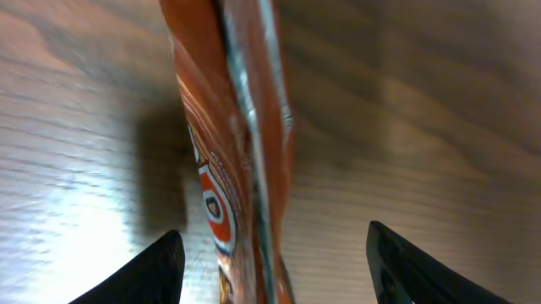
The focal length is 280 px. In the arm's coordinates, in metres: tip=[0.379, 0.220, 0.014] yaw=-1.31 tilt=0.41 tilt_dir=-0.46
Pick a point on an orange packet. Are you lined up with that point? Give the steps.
Orange packet: at (230, 160)
Where the gripper would land: (253, 228)
Offset right in the image: about -0.012 m
Offset up in the image: about 0.032 m
Image right, in the arm's axes = (cos(yaw), sin(yaw)) = (cos(-1.31), sin(-1.31)) = (0.258, -0.966)
Image up, in the arm's axes = (-sin(yaw), cos(yaw)) = (0.966, 0.258)
Move = offset right * image right + offset up * image up = -0.012 * (0.258, -0.966) + 0.032 * (0.966, 0.258) = (0.028, 0.020) m
Target = tip + move = (0.379, 0.220) + (0.028, 0.020) = (0.407, 0.240) m
Distance to move = sqrt(0.028^2 + 0.020^2) = 0.034 m
Lined up (within 0.02 m)? 0.034 >= 0.02, so no
